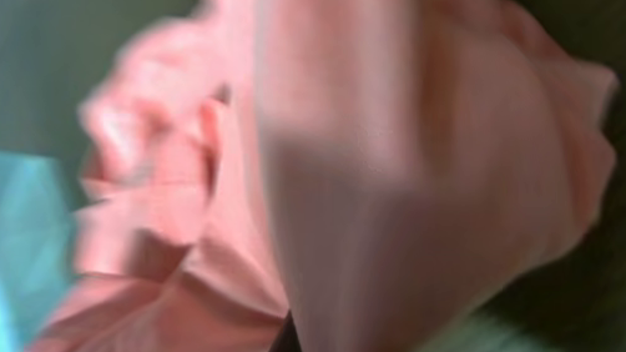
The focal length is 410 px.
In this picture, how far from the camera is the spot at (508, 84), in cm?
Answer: 9.6 cm.
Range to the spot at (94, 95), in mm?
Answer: 249 mm.
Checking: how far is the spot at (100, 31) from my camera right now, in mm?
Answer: 245 mm.
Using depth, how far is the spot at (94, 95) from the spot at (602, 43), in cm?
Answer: 25.4 cm.
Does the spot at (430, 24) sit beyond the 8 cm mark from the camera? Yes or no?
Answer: Yes.
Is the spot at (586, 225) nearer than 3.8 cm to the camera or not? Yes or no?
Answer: No.
